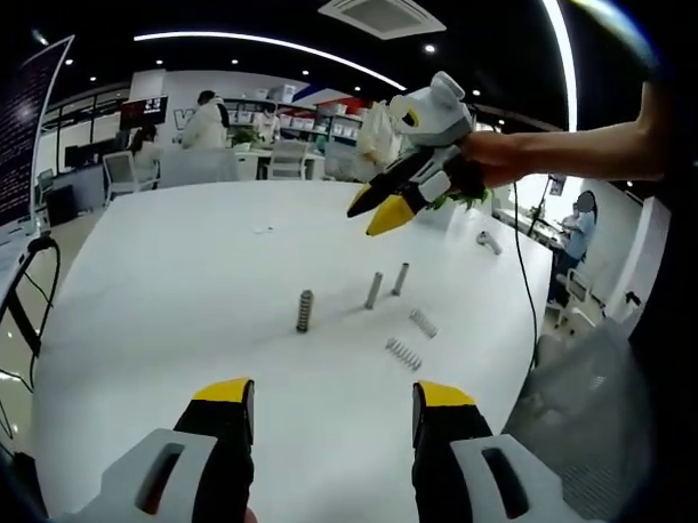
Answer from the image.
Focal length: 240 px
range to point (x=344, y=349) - 27.8 cm.
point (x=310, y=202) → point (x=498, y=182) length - 68.1 cm.
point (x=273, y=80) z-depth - 423.6 cm.
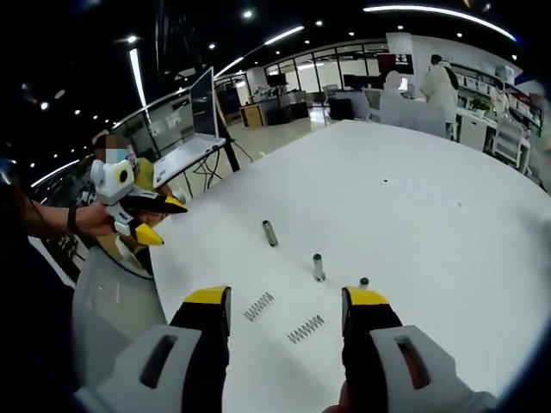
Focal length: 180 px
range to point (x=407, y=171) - 44.2 cm.
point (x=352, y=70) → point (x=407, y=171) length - 588.4 cm.
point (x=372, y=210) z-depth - 35.9 cm.
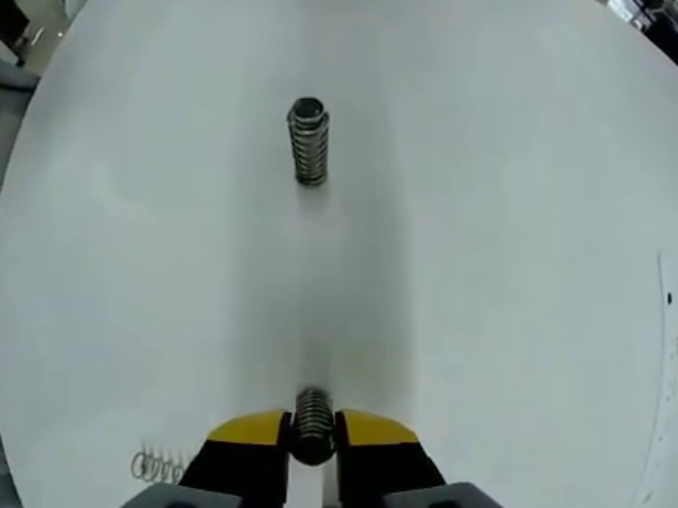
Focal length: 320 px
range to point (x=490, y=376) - 15.2 cm.
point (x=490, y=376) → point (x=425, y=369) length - 4.0 cm.
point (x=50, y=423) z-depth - 12.3 cm.
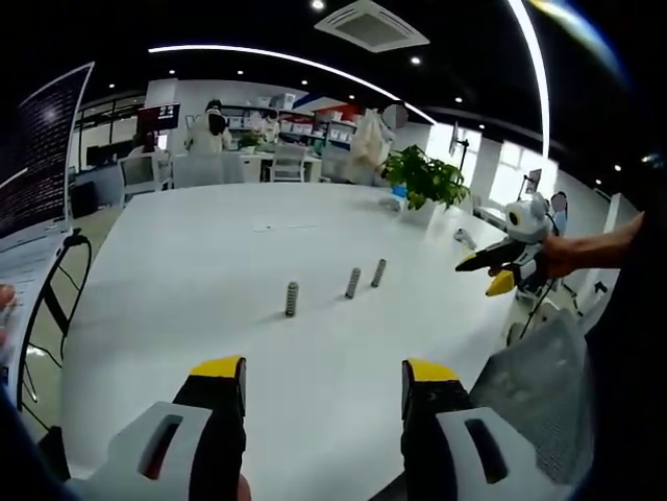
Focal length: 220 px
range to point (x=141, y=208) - 60.1 cm.
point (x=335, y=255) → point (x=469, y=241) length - 64.5 cm.
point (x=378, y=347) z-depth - 29.8 cm.
